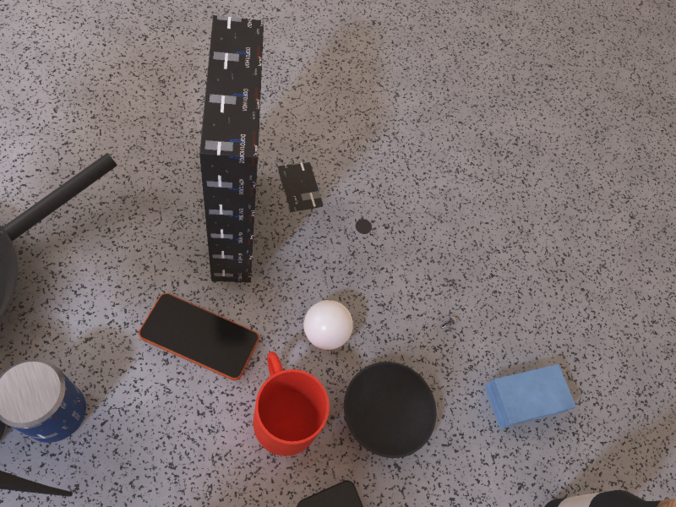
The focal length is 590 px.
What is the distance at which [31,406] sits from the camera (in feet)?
2.055

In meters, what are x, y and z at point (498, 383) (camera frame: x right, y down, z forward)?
(0.216, 0.175, 0.795)

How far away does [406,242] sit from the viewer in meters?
0.915

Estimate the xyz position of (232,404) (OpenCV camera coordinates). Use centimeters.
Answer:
(-13.7, 19.6, 76.7)

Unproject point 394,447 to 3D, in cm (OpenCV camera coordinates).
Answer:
(7.3, 25.1, 76.2)

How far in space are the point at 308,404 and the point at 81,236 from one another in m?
0.399

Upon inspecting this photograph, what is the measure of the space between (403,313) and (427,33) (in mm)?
579

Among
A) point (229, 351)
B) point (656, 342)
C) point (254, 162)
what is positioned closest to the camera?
point (254, 162)

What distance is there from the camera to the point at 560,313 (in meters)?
0.901

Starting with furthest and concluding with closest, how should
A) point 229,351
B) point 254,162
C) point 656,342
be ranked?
point 656,342
point 229,351
point 254,162

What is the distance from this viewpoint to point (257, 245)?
873 millimetres

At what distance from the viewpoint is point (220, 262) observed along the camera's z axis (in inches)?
30.78

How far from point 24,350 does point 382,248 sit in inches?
20.06

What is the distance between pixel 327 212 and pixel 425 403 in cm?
32.3

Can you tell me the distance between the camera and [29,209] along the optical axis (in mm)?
787

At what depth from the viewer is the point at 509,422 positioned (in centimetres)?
77.5

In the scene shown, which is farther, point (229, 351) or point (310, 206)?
point (310, 206)

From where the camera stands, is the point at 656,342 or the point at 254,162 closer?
the point at 254,162

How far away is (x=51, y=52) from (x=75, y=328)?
0.486 meters

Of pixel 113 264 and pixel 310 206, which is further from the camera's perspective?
pixel 310 206

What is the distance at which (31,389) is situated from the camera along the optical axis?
63.4cm

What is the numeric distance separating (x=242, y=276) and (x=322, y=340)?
0.149 m

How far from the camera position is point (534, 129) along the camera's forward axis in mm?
1060
